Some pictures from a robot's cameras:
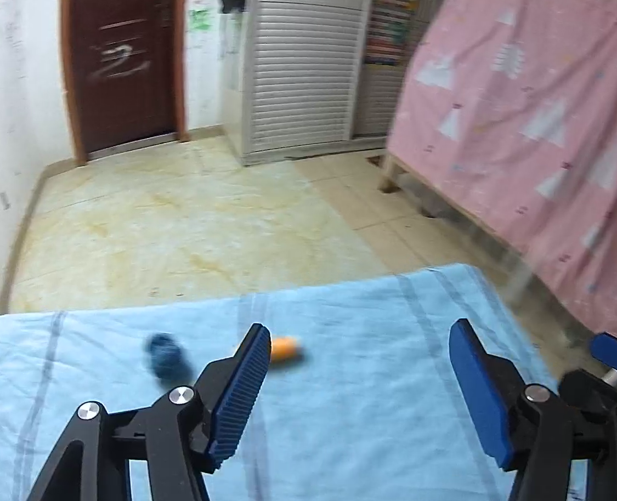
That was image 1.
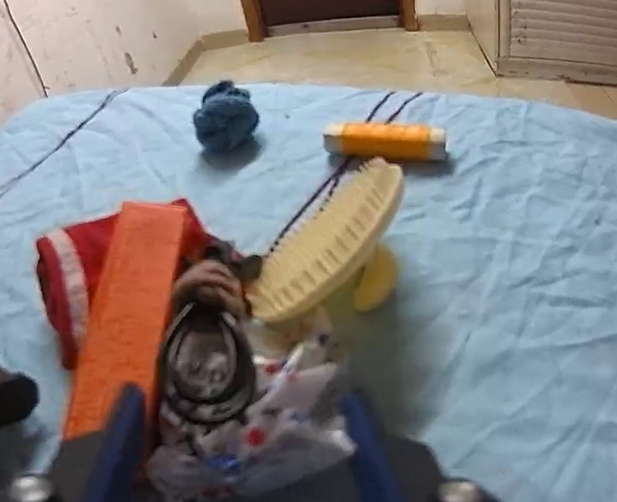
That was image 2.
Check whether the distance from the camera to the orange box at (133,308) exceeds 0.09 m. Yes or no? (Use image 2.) Yes.
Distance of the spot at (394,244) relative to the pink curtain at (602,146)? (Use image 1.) 1.06 m.
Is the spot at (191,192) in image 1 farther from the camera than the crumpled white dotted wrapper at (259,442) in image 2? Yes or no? Yes.
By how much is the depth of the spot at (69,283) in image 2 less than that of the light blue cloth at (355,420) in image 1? 0.08 m.
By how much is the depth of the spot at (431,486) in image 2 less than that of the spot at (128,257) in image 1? 1.34 m.
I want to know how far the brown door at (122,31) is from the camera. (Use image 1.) 1.69 m.
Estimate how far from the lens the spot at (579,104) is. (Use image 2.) 1.68 m.
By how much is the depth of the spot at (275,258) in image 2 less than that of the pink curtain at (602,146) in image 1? 0.68 m.
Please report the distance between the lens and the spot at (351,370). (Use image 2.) 0.15 m.
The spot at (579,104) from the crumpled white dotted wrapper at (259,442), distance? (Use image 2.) 2.03 m.
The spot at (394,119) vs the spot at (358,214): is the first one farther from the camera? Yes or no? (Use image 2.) Yes.
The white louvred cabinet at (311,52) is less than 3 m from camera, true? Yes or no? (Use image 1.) Yes.
